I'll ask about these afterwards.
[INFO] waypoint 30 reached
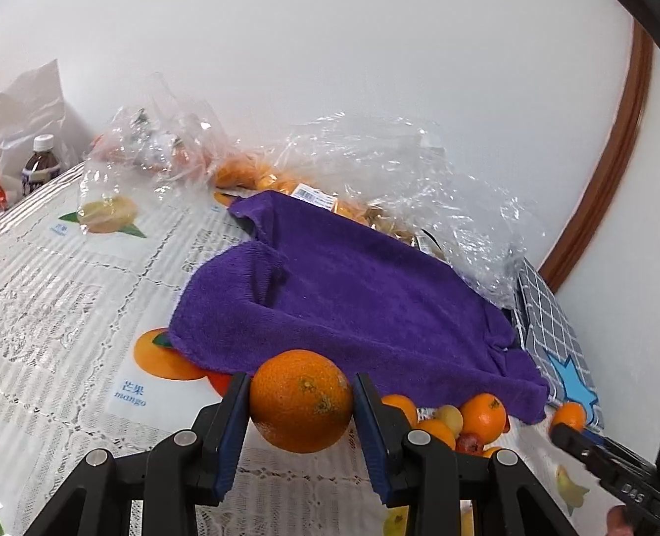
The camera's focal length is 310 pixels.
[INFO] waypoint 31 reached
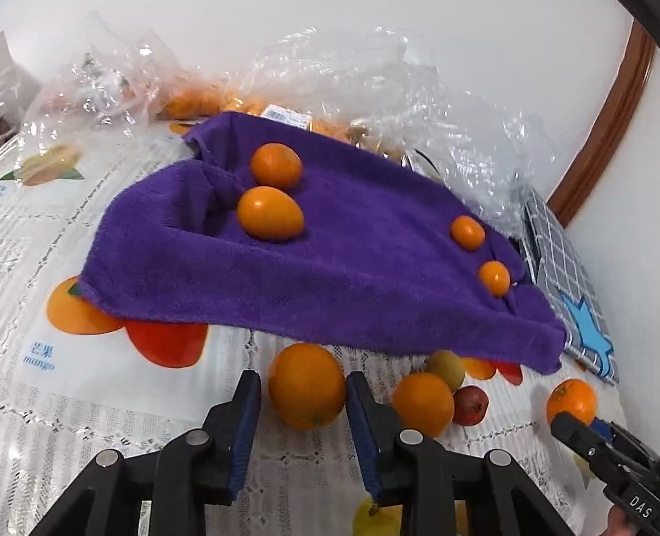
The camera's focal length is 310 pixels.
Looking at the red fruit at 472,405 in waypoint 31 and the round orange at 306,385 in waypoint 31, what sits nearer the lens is the round orange.
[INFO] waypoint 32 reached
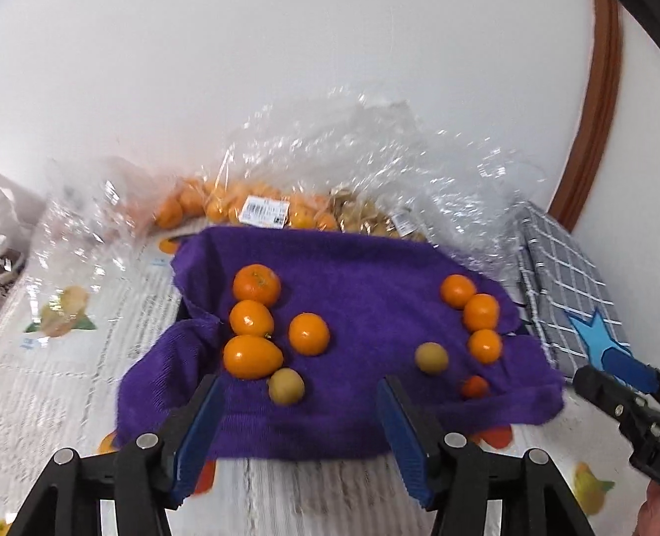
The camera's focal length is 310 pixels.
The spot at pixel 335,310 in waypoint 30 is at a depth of 25.5 centimeters.
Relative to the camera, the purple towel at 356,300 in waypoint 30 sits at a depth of 27.9 centimeters.
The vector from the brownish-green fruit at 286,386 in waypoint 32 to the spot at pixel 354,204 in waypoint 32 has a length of 26.4 centimeters.
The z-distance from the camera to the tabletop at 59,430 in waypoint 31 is 6.7 centimeters.
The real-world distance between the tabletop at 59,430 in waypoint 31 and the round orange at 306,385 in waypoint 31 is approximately 10.1 centimeters.
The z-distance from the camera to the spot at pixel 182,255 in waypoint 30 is 23.0 centimeters.
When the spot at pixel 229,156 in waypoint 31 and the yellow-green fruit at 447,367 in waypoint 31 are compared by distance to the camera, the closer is the yellow-green fruit at 447,367 in waypoint 31.
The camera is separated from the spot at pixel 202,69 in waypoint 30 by 37.8 centimeters.
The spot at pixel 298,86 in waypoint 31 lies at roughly 34.4 centimeters from the camera.
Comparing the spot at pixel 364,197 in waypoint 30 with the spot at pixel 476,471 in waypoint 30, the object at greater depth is the spot at pixel 364,197 in waypoint 30.
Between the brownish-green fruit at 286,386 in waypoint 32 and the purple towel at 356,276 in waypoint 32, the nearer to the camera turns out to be the brownish-green fruit.
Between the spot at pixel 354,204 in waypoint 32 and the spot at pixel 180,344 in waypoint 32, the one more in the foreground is the spot at pixel 180,344 in waypoint 32.
